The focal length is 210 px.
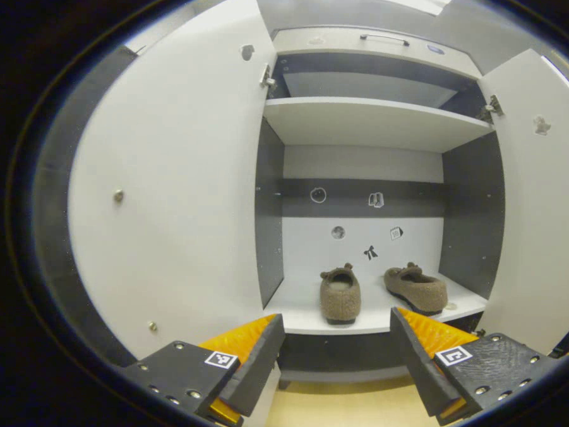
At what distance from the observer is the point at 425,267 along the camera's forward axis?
50.2cm

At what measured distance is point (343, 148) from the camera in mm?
535

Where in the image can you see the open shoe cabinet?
[367,173]

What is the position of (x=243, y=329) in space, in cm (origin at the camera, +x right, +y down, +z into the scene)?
(-3.8, 10.0, 13.1)

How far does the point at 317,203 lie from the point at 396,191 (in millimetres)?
239

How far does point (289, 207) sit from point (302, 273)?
223 mm

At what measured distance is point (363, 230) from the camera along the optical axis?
0.536m

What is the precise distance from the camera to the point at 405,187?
1.674ft

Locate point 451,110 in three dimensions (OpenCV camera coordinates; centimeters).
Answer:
(46.2, -35.7, 36.3)

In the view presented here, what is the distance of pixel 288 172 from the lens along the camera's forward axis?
0.566m

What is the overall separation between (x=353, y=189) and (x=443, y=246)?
1.192 feet

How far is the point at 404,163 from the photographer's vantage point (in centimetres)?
50.7

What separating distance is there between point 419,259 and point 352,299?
0.350 metres

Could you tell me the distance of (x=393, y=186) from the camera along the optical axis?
0.516 metres

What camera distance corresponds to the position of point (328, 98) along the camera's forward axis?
31.3cm
